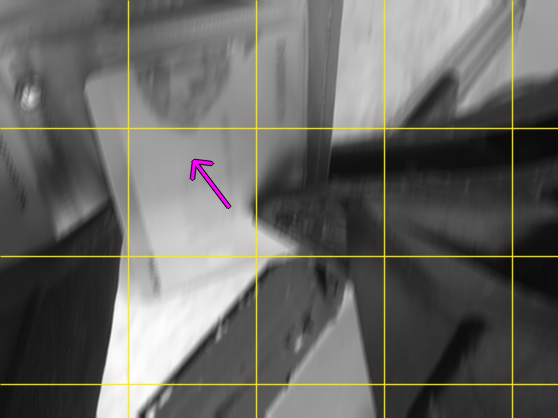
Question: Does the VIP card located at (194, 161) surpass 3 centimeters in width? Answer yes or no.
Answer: Yes.

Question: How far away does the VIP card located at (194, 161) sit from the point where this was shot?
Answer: 14.4 centimeters.

